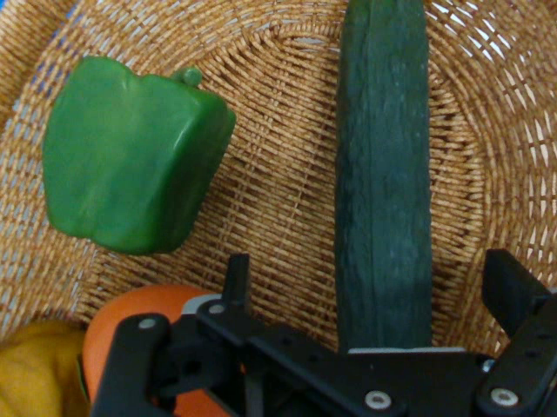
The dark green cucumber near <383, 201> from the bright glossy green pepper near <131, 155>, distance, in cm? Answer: 9.8
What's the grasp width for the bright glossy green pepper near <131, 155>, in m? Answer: 0.071
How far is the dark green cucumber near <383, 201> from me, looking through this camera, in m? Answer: 0.196
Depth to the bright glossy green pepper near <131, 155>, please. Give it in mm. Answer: 206
